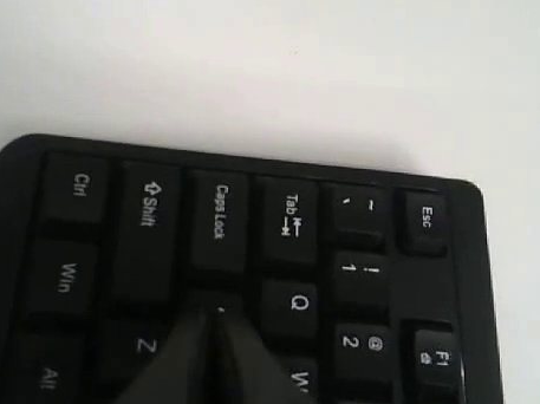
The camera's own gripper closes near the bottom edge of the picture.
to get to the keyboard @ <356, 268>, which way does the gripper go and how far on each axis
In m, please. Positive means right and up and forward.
[+0.039, +0.007, +0.039]
